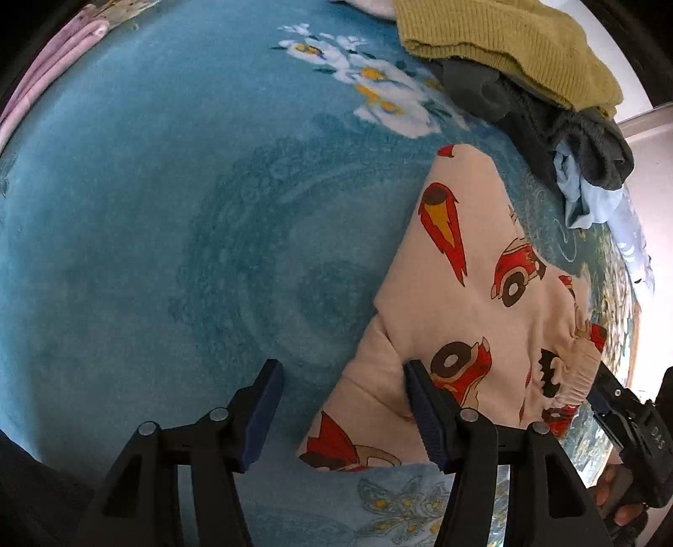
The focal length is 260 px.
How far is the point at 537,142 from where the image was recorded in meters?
0.18
